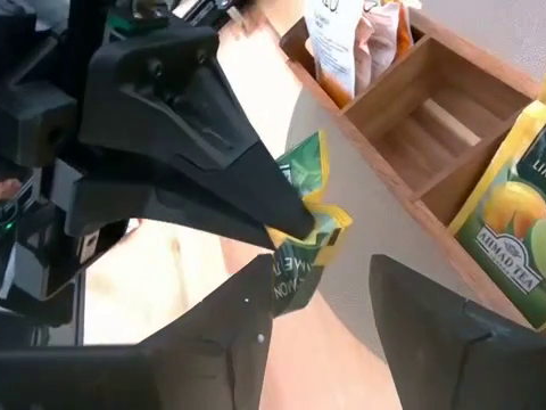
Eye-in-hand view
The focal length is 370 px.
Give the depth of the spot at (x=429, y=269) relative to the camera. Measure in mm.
Depth: 201 millimeters.
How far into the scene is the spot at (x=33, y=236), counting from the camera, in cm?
Roughly 15.1 centimeters from the viewpoint.
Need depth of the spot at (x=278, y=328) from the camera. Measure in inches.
The depth is 9.7 inches.
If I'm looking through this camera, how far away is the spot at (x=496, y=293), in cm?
Its depth is about 13.5 centimeters.
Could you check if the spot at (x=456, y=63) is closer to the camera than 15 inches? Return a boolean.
true
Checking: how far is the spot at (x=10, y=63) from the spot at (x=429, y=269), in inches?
Close to 7.9 inches.
